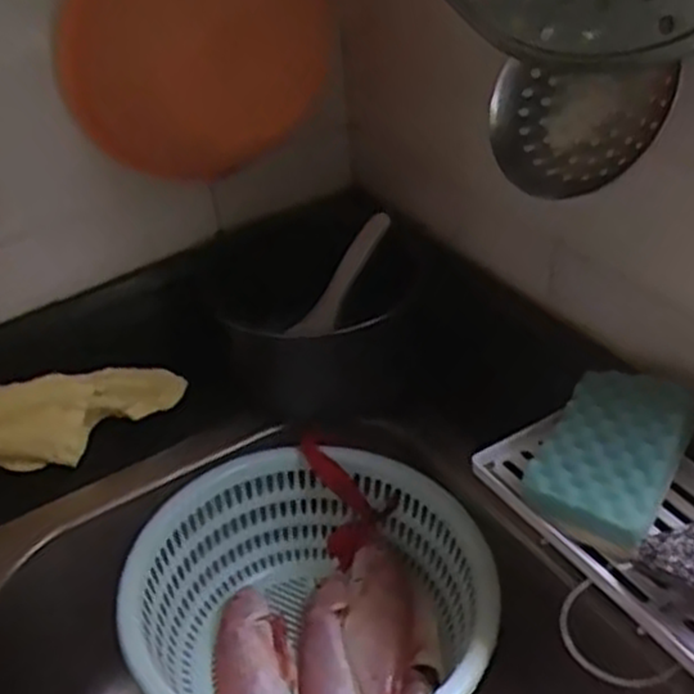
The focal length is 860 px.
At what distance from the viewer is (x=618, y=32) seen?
14.88 inches

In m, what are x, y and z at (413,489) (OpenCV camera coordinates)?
(0.052, 0.113, 0.690)

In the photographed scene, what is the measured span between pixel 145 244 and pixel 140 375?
0.14 meters

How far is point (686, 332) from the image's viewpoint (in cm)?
53.8

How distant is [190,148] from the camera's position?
2.507ft

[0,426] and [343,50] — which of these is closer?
[0,426]

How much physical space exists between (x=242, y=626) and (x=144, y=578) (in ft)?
0.30

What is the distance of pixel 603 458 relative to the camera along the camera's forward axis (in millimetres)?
498

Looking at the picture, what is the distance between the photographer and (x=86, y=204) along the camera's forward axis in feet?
2.32

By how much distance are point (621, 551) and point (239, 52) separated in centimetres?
50.5

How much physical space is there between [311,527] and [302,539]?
1.3 centimetres

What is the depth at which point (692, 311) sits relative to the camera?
0.53 m

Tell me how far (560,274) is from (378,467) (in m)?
0.22

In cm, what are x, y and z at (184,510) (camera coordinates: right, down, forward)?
(-12.3, 12.4, 65.4)

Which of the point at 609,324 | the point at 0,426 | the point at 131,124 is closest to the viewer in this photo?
the point at 609,324

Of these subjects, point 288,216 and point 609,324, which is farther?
point 288,216

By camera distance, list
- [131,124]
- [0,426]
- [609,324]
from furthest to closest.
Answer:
[131,124] > [0,426] > [609,324]

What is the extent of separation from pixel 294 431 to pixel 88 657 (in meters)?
0.25

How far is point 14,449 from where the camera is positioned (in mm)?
654

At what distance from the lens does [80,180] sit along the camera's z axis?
0.70 metres

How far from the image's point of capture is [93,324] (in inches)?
26.53

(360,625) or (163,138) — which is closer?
(360,625)

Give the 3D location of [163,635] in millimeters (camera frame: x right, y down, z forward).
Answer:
(-132, 208, 627)
